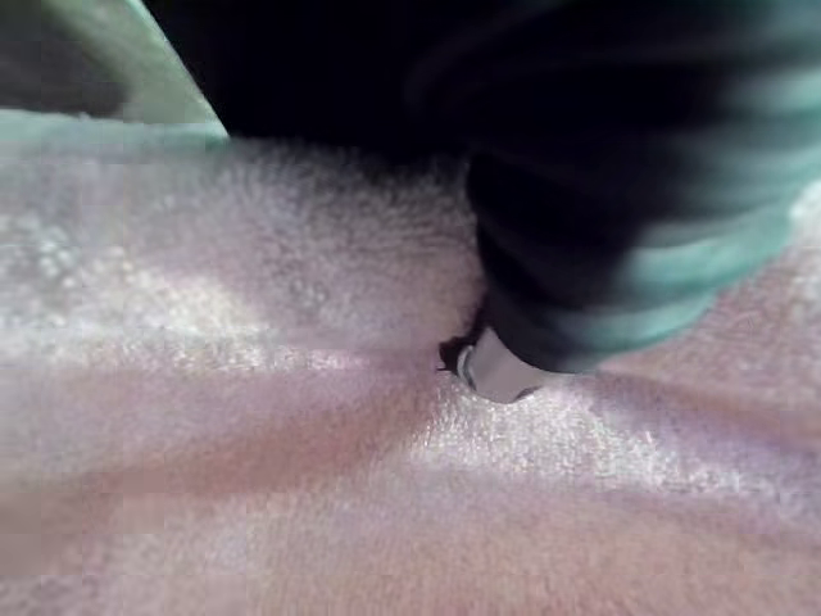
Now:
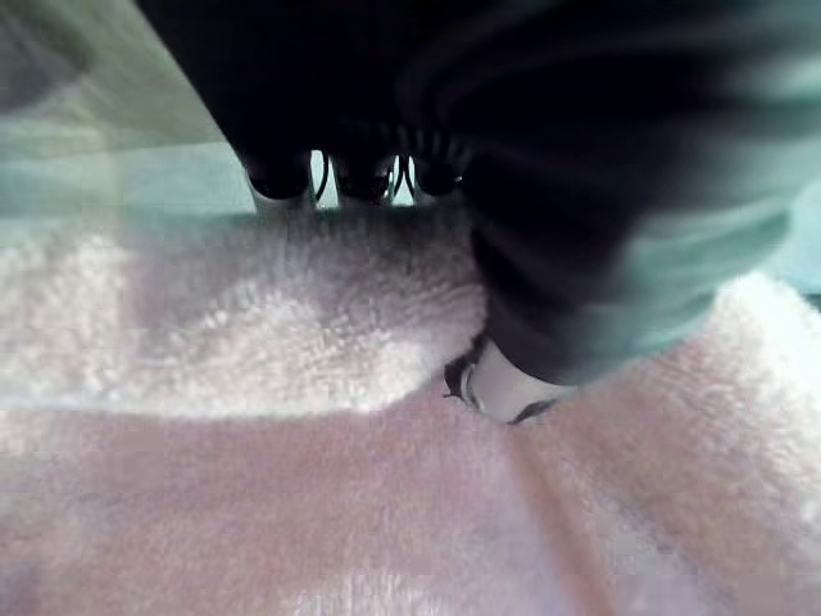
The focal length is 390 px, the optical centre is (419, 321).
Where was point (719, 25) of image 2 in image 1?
on the gripper
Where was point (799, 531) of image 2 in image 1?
out of view
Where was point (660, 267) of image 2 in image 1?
on the gripper
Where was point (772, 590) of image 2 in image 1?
out of view
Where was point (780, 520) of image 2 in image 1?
out of view
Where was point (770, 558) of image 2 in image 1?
out of view
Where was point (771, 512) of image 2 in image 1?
out of view
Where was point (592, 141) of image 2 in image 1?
on the gripper
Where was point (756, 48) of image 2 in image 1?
on the gripper
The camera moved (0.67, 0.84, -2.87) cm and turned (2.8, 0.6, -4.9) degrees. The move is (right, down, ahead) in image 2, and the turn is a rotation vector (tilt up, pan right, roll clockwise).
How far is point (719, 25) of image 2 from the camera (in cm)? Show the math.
Same point in image 1: it moves with the camera, so can't triangulate
Estimated depth ≈ 3.9 cm
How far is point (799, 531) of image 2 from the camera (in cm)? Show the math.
Same point in image 1: out of view, so can't triangulate
Estimated depth ≈ 10.4 cm
